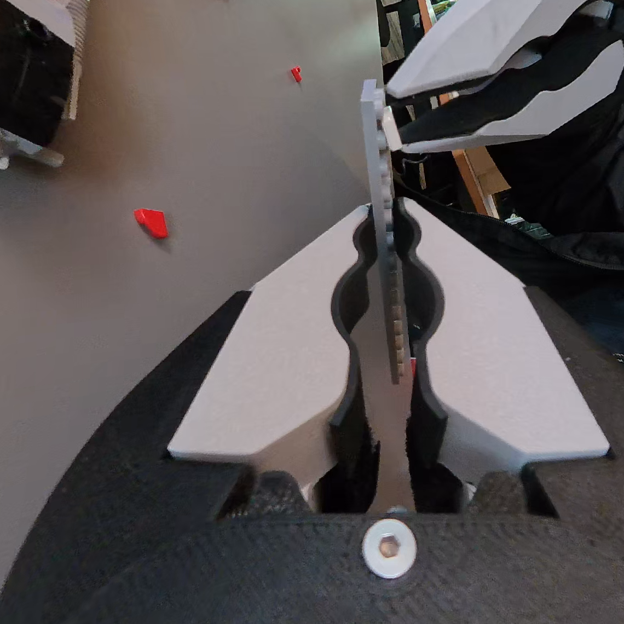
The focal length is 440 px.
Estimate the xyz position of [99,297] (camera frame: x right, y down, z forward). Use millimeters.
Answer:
(-50, -5, 120)

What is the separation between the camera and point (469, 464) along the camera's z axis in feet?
0.230

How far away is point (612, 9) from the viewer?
5.22 inches

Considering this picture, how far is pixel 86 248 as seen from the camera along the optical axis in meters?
0.120

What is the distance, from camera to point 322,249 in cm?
10.8

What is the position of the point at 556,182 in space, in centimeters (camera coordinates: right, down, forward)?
(21.6, -11.4, 34.3)

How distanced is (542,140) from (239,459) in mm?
345

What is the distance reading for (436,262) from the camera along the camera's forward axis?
100mm

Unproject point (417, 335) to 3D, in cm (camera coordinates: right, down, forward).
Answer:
(7.9, 1.5, 31.4)

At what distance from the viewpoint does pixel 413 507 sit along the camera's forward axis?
10.18 inches

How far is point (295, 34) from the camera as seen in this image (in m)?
0.268

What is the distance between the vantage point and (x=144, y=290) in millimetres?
132

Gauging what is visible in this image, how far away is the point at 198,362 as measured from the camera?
0.085 meters
